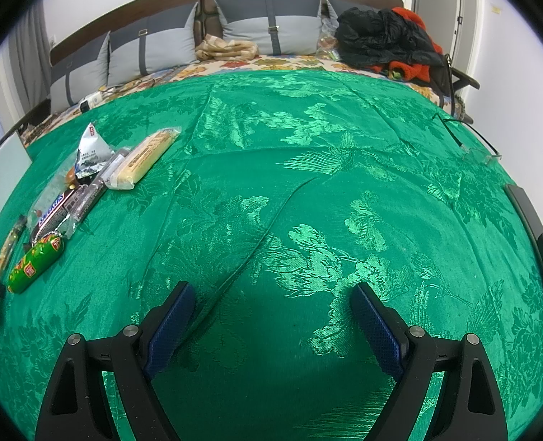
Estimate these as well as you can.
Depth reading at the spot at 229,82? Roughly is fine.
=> ~354 mm
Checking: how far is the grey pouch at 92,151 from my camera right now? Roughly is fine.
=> ~167 mm
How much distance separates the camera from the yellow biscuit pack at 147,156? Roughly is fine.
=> ~183 mm
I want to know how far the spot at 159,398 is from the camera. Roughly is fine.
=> ~77 mm
